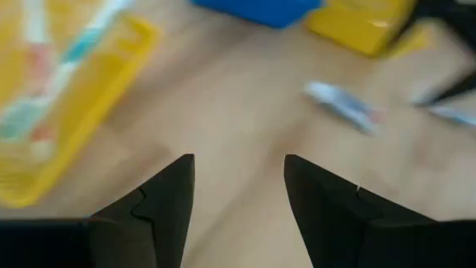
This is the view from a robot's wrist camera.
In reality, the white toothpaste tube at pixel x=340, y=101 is 2.5 cm wide.
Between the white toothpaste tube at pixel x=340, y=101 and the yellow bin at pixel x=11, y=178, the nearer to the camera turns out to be the yellow bin.
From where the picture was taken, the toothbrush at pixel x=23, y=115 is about 17.7 cm away.
